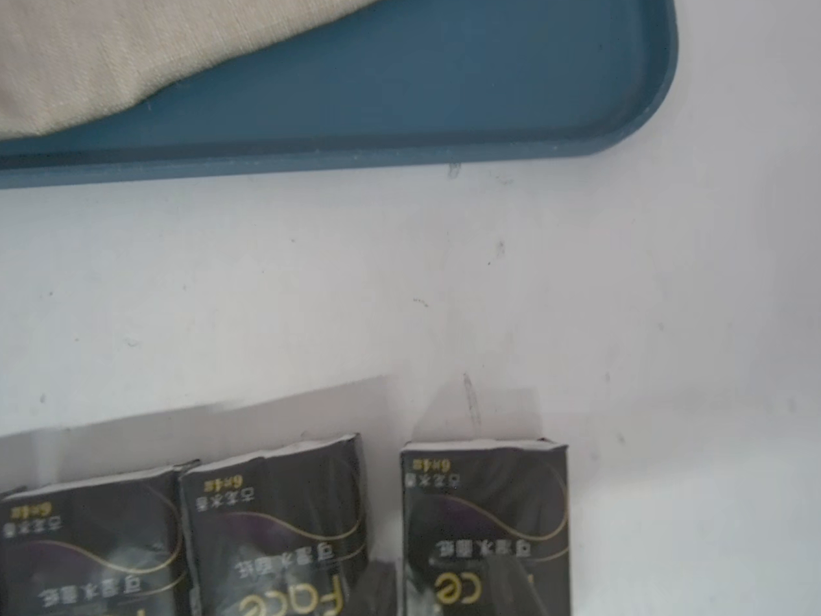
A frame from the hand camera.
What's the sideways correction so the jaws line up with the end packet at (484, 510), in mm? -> From here, 18 mm right.
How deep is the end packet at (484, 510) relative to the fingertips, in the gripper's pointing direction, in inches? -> 0.9 in in the pointing direction.
